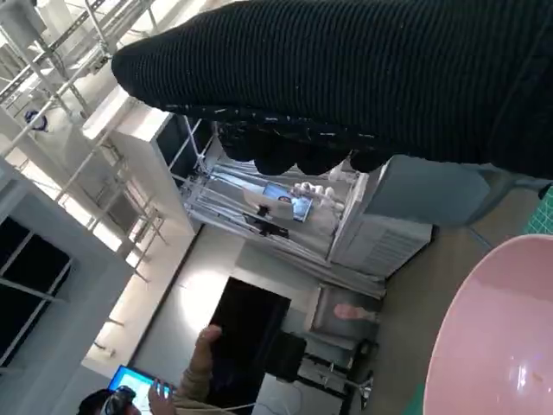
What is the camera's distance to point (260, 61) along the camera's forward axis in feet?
0.274

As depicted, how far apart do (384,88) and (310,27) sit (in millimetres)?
22

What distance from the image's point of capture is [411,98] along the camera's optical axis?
74 mm

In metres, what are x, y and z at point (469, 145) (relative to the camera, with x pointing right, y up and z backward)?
(0.042, 0.013, -0.074)

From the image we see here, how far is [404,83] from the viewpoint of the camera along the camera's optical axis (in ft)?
0.241

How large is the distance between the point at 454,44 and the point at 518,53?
0.037 ft

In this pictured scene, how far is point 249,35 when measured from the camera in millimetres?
84

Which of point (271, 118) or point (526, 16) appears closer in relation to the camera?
point (526, 16)

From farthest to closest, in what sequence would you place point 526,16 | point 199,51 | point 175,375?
point 175,375 > point 199,51 > point 526,16

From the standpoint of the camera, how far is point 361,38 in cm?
7.5

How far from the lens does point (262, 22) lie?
83 mm

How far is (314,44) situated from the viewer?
0.258 feet

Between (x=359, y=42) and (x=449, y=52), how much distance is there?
1.8 cm

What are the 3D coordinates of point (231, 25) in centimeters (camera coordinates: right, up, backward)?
(-1.1, 4.5, -8.6)

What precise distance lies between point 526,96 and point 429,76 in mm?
18

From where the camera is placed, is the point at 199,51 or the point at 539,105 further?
the point at 199,51

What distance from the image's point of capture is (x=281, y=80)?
83 mm
